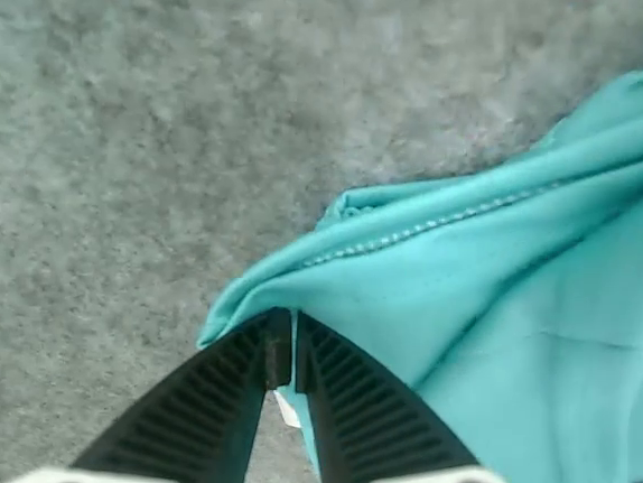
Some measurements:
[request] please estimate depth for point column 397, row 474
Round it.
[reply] Maybe 8 cm.
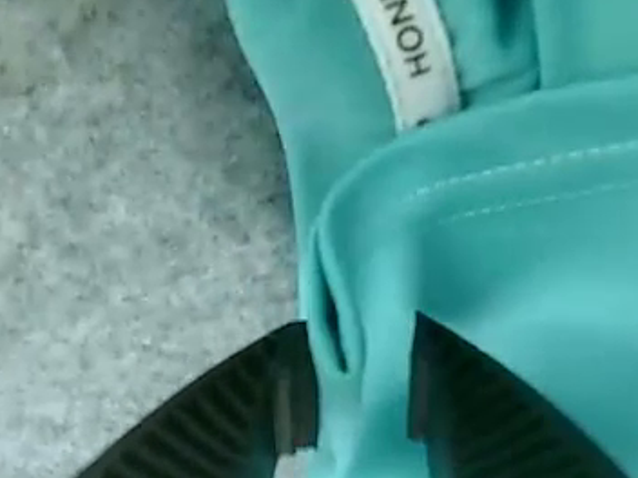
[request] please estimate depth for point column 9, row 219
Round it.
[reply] Maybe 15 cm.
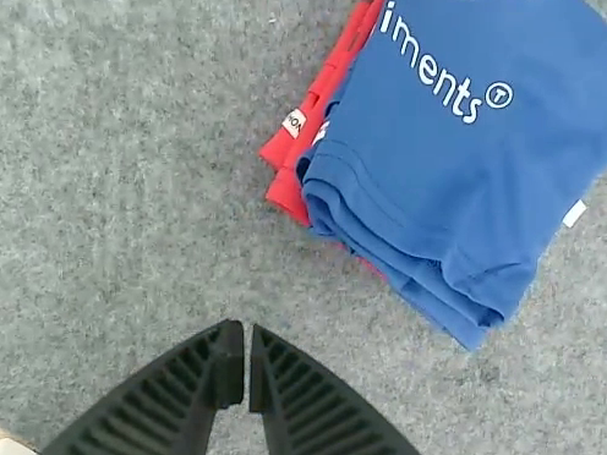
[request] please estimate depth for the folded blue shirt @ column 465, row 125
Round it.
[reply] Maybe 27 cm.
